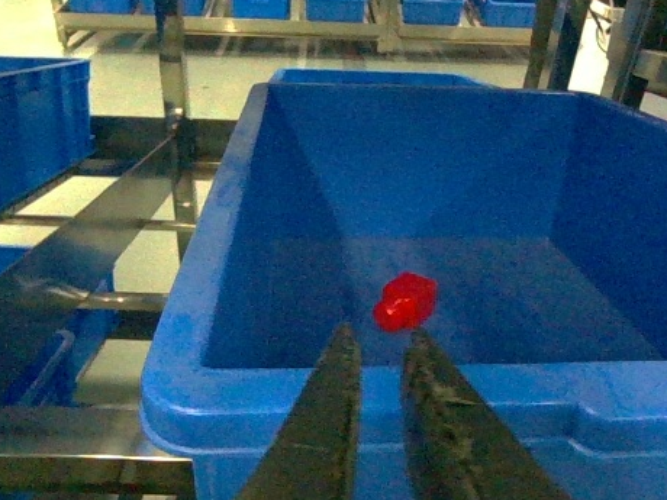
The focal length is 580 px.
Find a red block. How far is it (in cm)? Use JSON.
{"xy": [406, 302], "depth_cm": 48.7}
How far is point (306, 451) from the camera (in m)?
0.069
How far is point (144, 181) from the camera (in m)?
0.829
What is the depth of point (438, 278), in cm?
56.8
